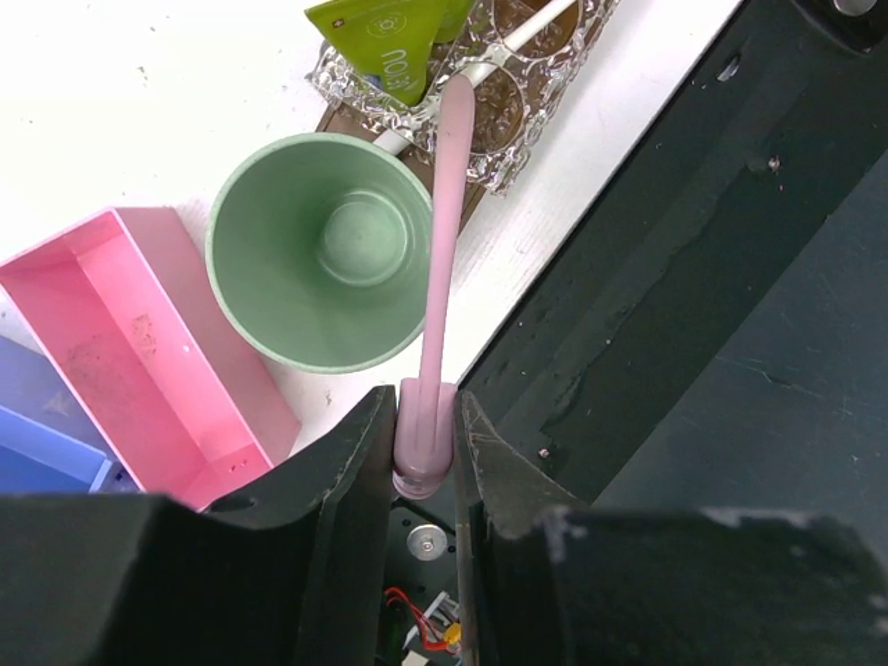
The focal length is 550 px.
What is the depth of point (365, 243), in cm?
32.5
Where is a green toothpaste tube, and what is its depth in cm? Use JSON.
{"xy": [386, 33], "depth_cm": 18.3}
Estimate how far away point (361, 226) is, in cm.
32.2
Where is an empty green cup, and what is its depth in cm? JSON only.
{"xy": [322, 250], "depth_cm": 32.1}
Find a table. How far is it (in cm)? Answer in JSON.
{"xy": [569, 167], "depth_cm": 34.6}
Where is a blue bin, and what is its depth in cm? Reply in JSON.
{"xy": [35, 444], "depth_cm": 36.1}
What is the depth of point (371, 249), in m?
0.326
